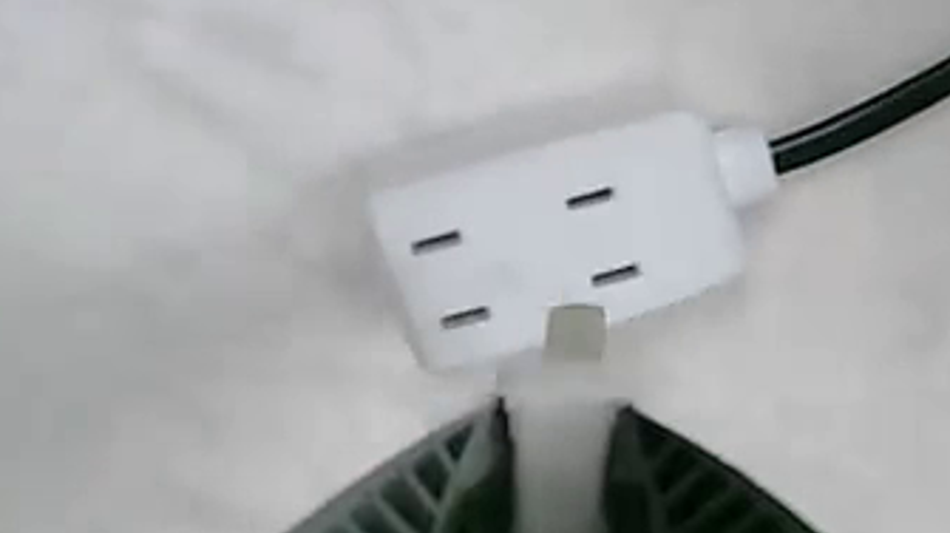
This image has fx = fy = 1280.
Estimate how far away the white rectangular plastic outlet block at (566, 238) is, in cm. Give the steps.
Real span ≈ 5.7 cm
Edge pixels: (398, 286), (772, 180)
Span in the image = sqrt((772 - 398)^2 + (286 - 180)^2) = 389 px
Depth = focal length * real span / span in the image = 1280 * 5.7 / 389 = 18.8 cm
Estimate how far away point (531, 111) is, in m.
0.18
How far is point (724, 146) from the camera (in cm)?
18.0
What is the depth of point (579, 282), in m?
0.19
